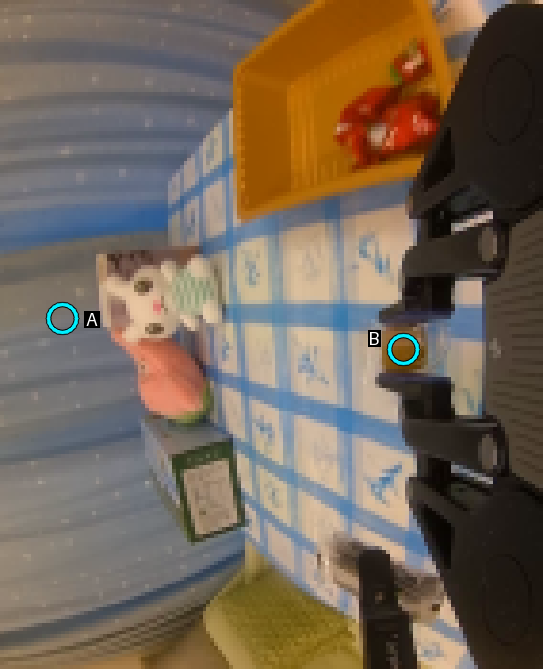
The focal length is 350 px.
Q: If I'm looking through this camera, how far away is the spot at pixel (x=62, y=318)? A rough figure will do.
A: 0.70 metres
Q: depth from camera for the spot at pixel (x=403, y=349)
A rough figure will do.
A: 0.13 metres
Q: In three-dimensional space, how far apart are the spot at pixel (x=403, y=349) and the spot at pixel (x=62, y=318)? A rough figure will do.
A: 0.77 metres
